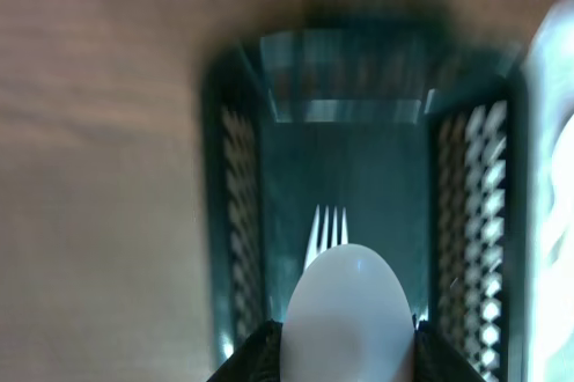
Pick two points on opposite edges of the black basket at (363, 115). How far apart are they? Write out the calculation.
Physical size ~ 12.3 cm
Edge pixels: (207, 211), (526, 214)
Apparent size = sqrt((526 - 207)**2 + (214 - 211)**2) = 319 px
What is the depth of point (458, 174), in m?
0.192
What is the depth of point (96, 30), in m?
0.198
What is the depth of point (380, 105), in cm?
21.4
